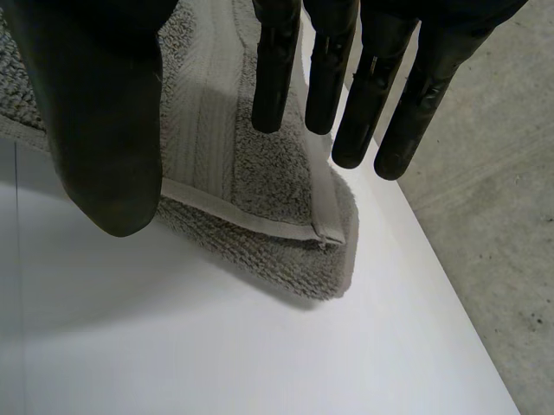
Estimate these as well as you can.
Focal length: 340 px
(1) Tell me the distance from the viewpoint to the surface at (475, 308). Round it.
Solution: ~50 cm.
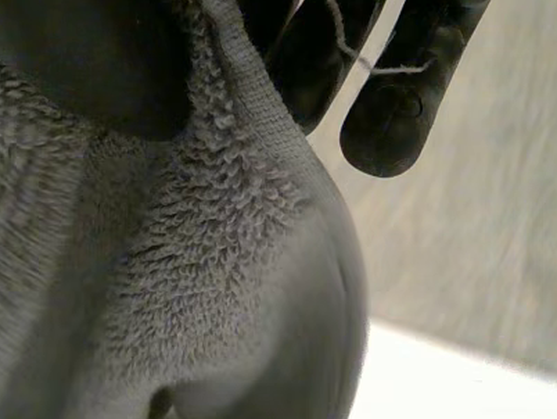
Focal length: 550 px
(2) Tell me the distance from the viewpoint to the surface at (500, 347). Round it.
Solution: ~65 cm.
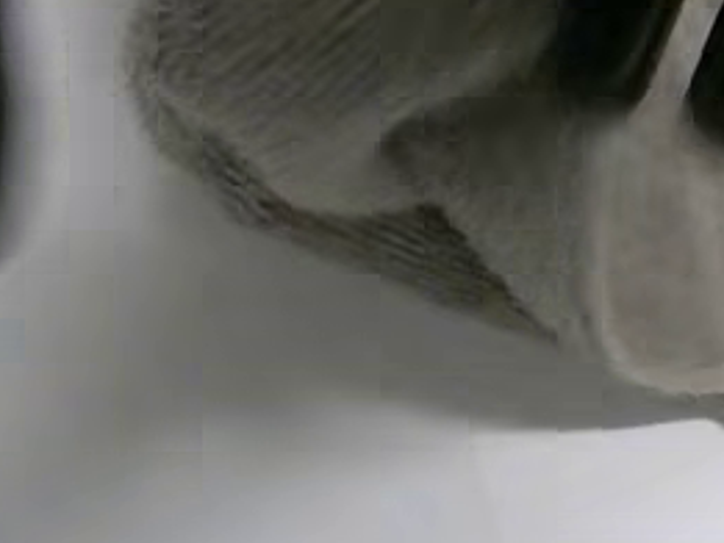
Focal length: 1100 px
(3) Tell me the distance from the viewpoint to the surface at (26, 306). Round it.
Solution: ~23 cm.
